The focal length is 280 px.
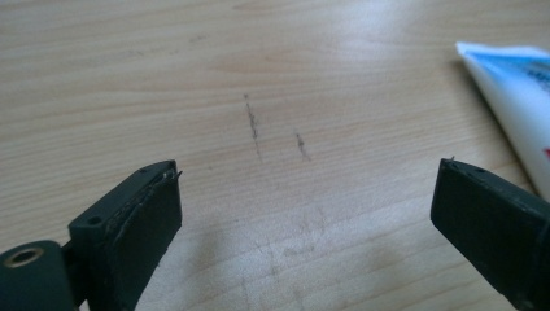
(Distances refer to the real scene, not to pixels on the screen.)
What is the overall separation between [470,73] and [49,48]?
0.254 metres

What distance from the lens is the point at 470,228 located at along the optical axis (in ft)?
0.254

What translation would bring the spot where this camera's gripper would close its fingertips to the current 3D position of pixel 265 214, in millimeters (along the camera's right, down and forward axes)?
(-14, 19, 8)

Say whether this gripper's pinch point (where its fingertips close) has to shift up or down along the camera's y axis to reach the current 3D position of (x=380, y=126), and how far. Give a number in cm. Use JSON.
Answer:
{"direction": "up", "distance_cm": 2.1}

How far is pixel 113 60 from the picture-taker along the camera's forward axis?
0.167 meters

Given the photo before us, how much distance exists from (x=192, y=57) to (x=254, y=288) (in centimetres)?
13.2

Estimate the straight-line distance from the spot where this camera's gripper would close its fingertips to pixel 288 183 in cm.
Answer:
1.7

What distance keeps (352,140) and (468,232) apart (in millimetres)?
69

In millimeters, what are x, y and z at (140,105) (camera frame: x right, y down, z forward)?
(-71, -27, 150)

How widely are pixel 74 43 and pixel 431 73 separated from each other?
8.58 inches

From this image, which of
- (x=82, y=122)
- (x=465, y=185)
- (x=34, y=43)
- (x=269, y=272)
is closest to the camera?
(x=465, y=185)

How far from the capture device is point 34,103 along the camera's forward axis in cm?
15.1

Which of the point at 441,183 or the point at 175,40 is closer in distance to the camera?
the point at 441,183

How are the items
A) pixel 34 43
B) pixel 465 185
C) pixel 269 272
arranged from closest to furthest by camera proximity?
pixel 465 185, pixel 269 272, pixel 34 43

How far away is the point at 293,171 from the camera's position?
0.131m

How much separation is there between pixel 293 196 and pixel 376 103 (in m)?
0.071

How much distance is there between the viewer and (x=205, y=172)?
0.427ft

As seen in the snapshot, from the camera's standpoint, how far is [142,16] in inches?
7.40

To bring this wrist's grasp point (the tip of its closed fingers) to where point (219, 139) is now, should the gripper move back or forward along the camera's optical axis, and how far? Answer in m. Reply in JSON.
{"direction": "forward", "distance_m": 0.027}

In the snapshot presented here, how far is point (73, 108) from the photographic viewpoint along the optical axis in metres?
0.149

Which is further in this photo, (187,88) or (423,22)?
(423,22)

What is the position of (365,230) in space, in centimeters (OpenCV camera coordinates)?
(3.8, 3.1, 11.7)

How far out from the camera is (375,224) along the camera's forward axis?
11.8 centimetres

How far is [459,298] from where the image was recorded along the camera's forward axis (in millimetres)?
104

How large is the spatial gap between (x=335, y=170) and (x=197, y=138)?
69mm

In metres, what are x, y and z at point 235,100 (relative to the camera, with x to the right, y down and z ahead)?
(-0.021, -0.029, 0.152)

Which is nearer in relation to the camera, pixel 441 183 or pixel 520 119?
pixel 441 183
